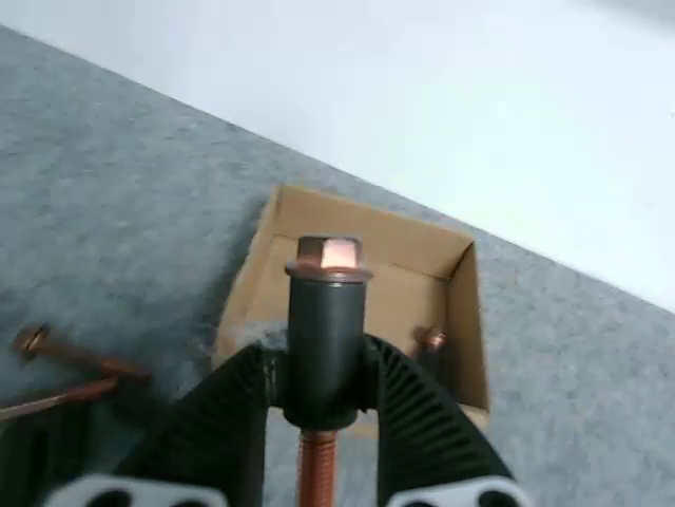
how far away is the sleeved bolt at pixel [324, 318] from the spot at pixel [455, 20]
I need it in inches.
13.1

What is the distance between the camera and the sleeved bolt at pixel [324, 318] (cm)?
11.1

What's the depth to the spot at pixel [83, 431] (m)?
0.251

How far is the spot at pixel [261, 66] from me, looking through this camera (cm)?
44.6

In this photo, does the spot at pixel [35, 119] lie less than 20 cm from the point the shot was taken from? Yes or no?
No

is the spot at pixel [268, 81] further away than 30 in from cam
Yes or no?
No

